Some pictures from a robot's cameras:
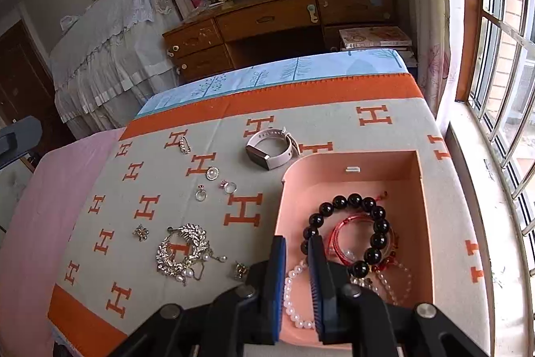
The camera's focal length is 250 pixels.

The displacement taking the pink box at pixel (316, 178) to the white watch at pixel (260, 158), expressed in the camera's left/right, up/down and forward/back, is 6.7 cm left, 2.5 cm up and 3.6 cm forward.
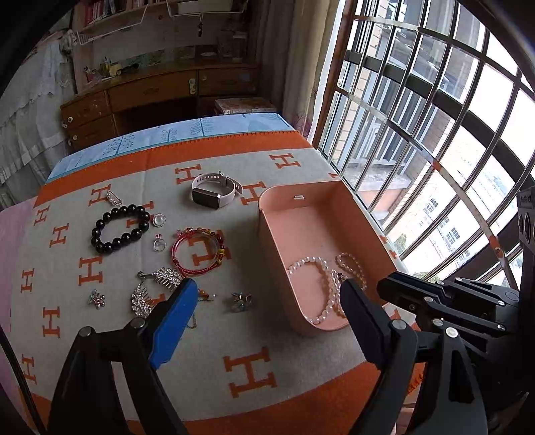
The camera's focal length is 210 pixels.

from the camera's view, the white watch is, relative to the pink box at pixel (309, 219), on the left.
